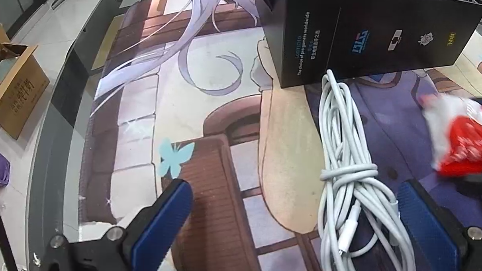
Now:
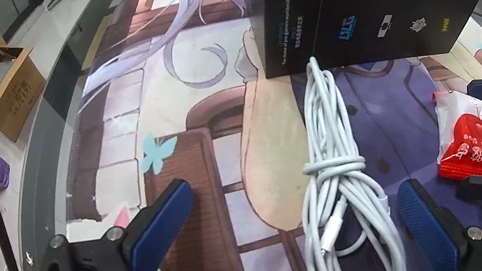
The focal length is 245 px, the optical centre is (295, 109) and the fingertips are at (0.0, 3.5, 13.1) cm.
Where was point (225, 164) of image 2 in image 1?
[243, 170]
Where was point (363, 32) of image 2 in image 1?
[374, 46]
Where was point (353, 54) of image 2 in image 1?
[363, 66]
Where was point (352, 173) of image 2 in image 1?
[366, 179]
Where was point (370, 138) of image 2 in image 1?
[380, 146]
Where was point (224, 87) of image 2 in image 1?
[240, 95]
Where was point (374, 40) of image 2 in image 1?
[384, 53]
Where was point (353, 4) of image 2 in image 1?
[367, 20]
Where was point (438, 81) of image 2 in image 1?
[443, 93]
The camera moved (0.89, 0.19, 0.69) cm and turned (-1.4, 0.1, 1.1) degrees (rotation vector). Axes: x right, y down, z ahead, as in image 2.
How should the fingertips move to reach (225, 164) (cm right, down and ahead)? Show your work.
Match in image 1: (243, 170)
Lens distortion: small
With the camera's turn undone = (243, 170) rotated by (1.4, -0.1, -1.1) degrees = (244, 165)
Parallax in x = 244 - 225 = 19 px
Pixels from centre = 244 - 295 = -51 px
Depth = (focal length · move right - pixels from centre · move ahead) / parallax = (245 · 0.89 - (-51) · 0.69) / 19 = (218.05 - (-35.19)) / 19 = 253.24 / 19 = 13.3 cm
Right of the camera ≈ -4.0 cm
Down from the camera ≈ 3.1 cm
From the fingertips = (right, down, depth) - fingertips = (-4.0, 3.1, 13.3) - (0.0, 3.5, 13.1) = (-4.0, -0.4, 0.2) cm
Would closing now pinch that exact spot? maybe
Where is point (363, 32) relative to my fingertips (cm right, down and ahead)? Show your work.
Match in image 1: (374, 46)
Lens distortion: too large to triangulate
Depth by eye ≈ 14.9 cm
Right of the camera ≈ 4.4 cm
Down from the camera ≈ -5.0 cm
From the fingertips = (right, down, depth) - fingertips = (4.4, -5.0, 14.9) - (0.0, 3.5, 13.1) = (4.4, -8.5, 1.8) cm
Would closing now pinch that exact spot? no
